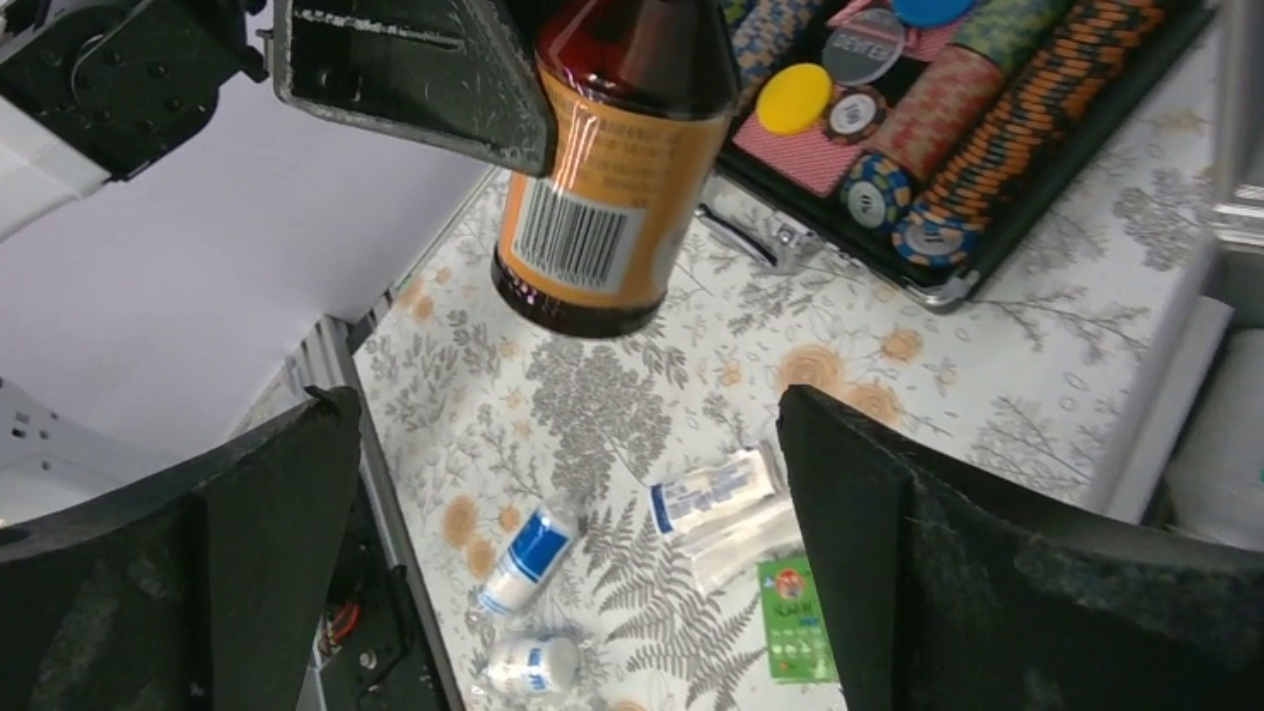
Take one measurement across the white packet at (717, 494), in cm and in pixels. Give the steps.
Physical size ≈ 3.2 cm
Edges: (706, 467), (728, 519)
Size in pixels = √((728 - 706)² + (519 - 467)²) = 56 px
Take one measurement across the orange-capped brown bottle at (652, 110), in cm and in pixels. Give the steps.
Physical size ≈ 3.8 cm
Edges: (545, 89), (727, 125)
Size in pixels = √((727 - 545)² + (125 - 89)²) = 186 px
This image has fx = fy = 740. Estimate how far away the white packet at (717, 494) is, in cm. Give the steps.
Depth = focal length × physical size / size in pixels = 740 × 3.2 / 56 = 42.3 cm
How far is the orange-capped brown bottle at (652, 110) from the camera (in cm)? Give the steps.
Depth = focal length × physical size / size in pixels = 740 × 3.8 / 186 = 15.1 cm
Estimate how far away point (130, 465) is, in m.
0.463
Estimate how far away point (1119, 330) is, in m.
0.340
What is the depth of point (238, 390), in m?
0.870
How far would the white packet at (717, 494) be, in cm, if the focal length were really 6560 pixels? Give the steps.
Depth = focal length × physical size / size in pixels = 6560 × 3.2 / 56 = 374.9 cm
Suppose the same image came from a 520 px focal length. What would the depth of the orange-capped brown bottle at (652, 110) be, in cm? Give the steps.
Depth = focal length × physical size / size in pixels = 520 × 3.8 / 186 = 10.6 cm
